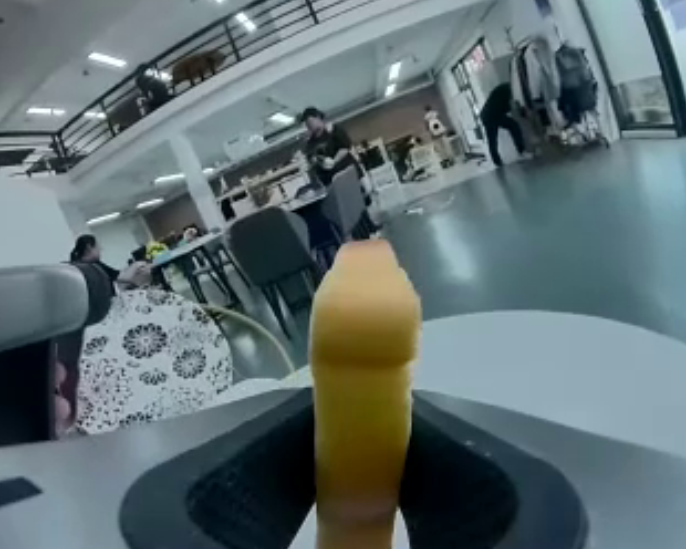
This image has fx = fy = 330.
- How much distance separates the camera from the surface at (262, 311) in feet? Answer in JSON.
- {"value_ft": 10.7}
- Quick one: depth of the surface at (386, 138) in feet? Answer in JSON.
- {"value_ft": 23.7}
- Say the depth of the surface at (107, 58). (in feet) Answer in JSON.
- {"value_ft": 18.0}
